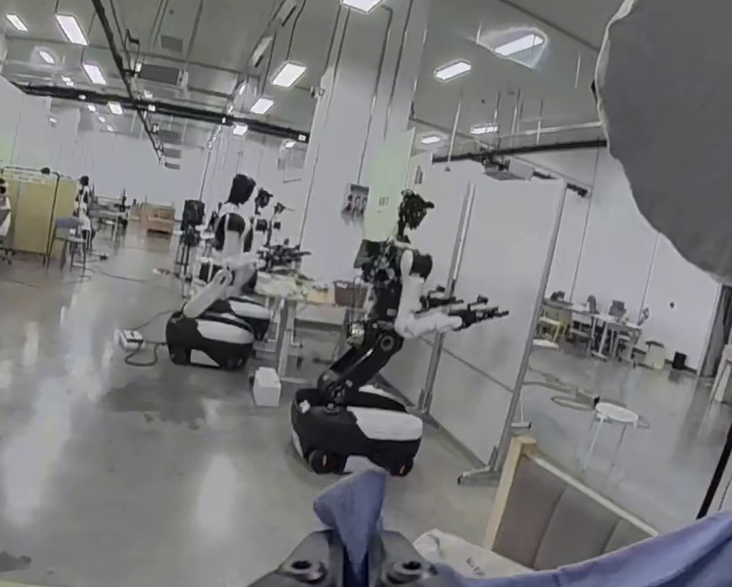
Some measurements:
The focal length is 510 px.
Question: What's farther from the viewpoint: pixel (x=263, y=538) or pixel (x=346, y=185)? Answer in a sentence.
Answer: Between pixel (x=346, y=185) and pixel (x=263, y=538), the one that lies farther from the camera is pixel (x=346, y=185).

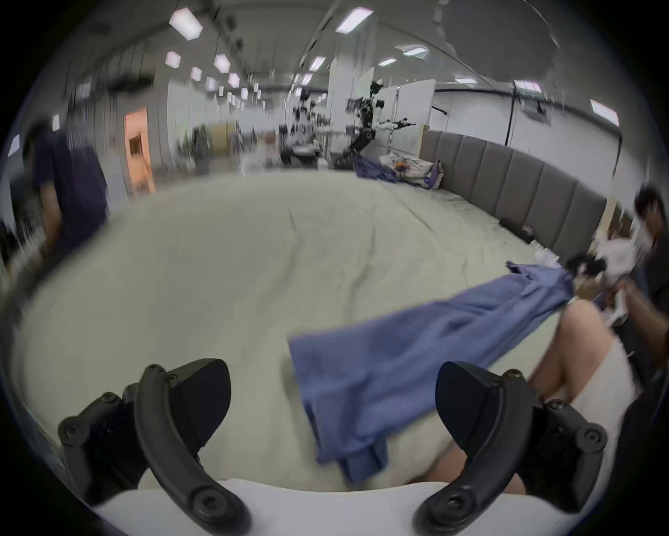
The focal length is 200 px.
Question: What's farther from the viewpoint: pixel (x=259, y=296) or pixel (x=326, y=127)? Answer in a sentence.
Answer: Between pixel (x=326, y=127) and pixel (x=259, y=296), the one that lies farther from the camera is pixel (x=326, y=127).

